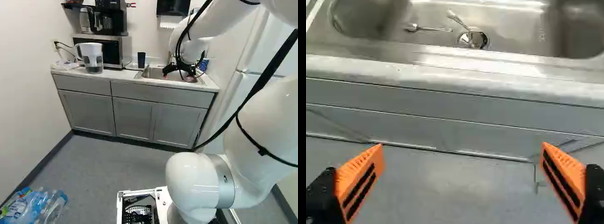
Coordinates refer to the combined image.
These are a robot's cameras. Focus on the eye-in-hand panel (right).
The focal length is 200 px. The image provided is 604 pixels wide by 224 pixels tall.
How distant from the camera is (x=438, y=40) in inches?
22.34

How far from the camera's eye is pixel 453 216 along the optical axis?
0.978m

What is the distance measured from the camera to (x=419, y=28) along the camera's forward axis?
583mm

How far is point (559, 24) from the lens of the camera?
526 millimetres

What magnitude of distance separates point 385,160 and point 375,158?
3.235 ft

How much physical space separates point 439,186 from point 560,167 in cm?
95.8

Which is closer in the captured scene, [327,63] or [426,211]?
[327,63]

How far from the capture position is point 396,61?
32.8cm

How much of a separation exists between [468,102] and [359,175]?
256 millimetres

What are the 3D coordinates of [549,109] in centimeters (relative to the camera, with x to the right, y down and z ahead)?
(17.1, -0.4, 35.9)

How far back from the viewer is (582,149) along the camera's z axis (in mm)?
605

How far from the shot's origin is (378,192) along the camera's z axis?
1021mm

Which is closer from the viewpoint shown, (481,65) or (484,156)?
(481,65)

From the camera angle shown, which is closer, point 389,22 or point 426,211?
point 389,22

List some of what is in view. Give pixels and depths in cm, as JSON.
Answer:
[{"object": "round drain", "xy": [474, 41], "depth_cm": 55.9}]

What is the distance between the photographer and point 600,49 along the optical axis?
1.175 feet

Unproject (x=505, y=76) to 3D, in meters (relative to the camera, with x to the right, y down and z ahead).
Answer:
(0.079, -0.057, 0.314)

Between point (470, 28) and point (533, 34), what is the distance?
7.15 inches
